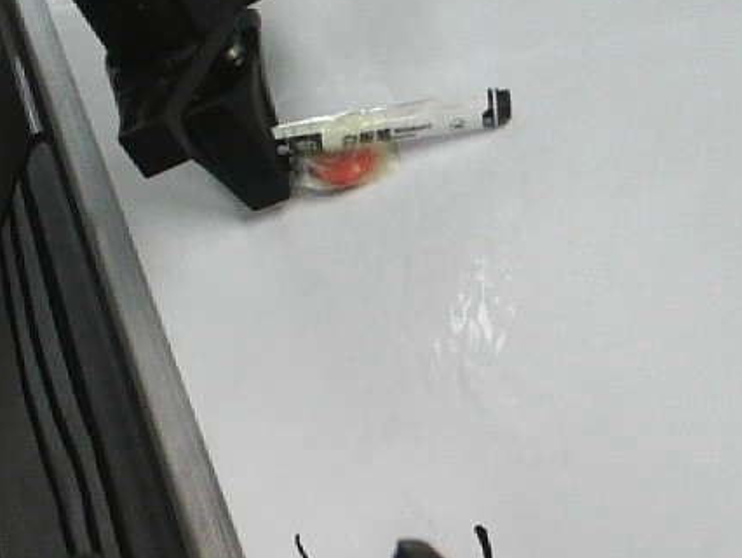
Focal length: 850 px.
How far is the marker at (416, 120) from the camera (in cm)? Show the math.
Actual size: about 10.0 cm
Edge pixels: (277, 143), (511, 106)
Size in the image = sqrt((511 - 277)^2 + (143 - 106)^2) = 237 px
Distance from the camera = focal length * actual size / size in the image = 850 * 10.0 / 237 = 35.9 cm
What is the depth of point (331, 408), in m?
0.352
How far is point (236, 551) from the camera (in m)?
0.350
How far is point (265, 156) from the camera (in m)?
0.368
